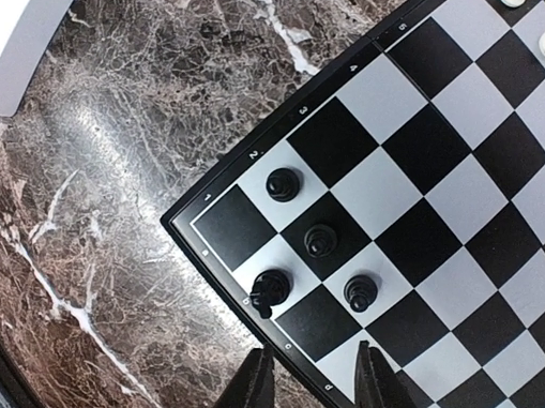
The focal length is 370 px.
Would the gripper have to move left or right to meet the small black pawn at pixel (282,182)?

left

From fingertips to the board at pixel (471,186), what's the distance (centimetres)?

11.4

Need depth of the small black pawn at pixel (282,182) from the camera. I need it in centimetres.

16.5

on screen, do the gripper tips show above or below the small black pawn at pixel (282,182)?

below

